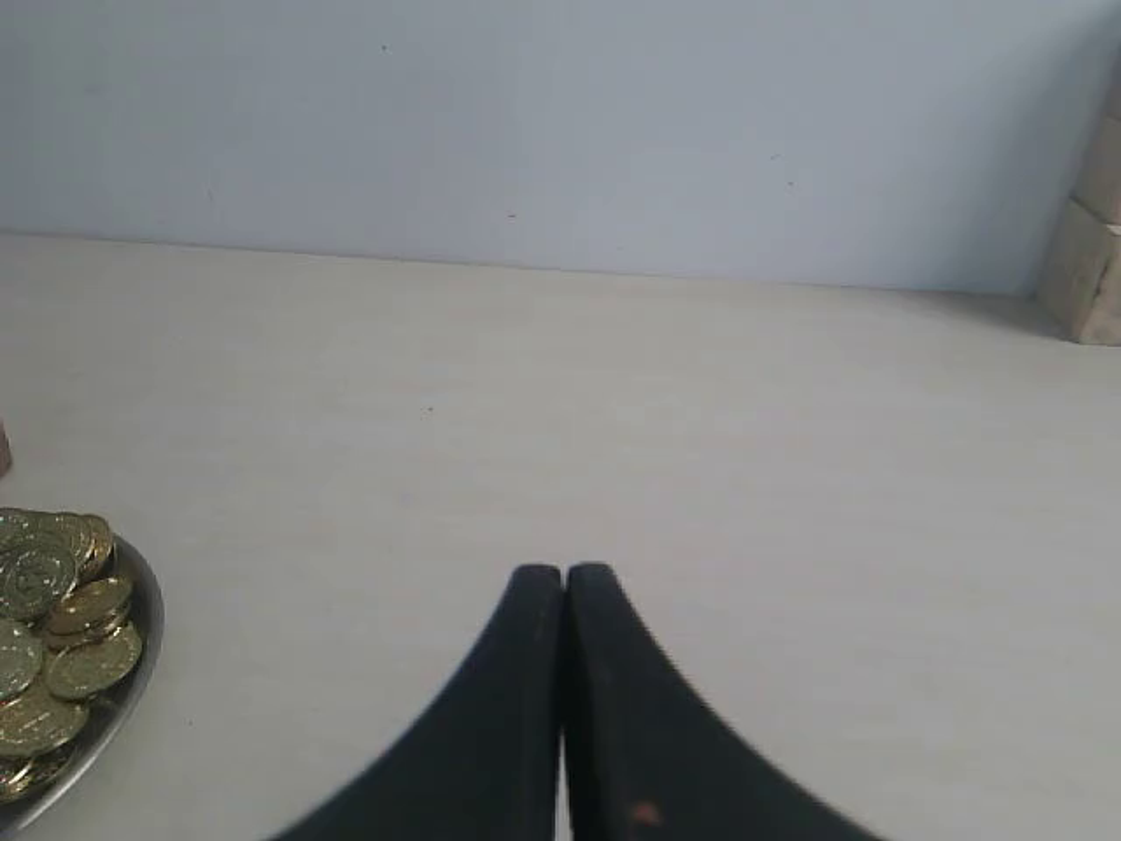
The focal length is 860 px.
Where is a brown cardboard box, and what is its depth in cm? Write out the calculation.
Pixel: (1079, 288)
Edges: (1079, 205), (1079, 340)
Apparent size = 340 - 205 = 135 px
Real size ≈ 9.3 cm
Distance from the camera = focal length * real size / apparent size = 860 * 9.3 / 135 = 59.2 cm
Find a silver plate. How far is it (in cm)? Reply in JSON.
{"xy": [111, 710], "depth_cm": 31.9}
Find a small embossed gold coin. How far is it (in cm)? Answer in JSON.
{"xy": [83, 670], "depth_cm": 33.1}
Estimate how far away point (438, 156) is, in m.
0.65
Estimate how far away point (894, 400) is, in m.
0.53
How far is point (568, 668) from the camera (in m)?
0.10
